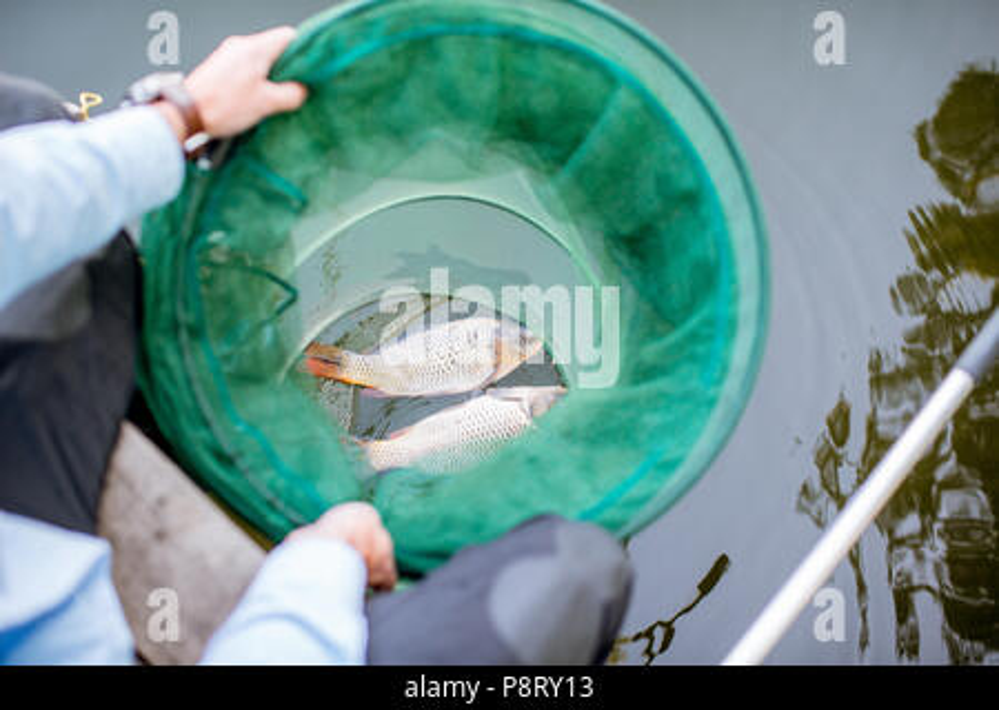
The distance from the camera to the surface at (109, 524) is 0.806 metres.
The distance from the camera to the watch at (178, 100) is 0.762 metres.
The distance from the camera to the surface at (192, 538) is 0.804 metres.
